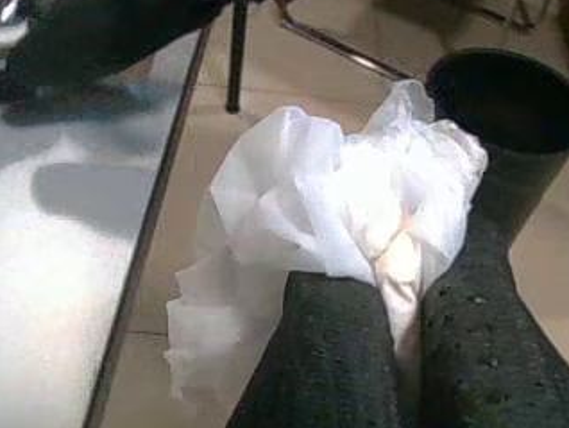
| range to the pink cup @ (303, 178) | not visible |
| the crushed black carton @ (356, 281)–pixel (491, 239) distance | not in view |
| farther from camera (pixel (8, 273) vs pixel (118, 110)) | pixel (118, 110) |
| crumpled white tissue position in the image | (339, 203) |
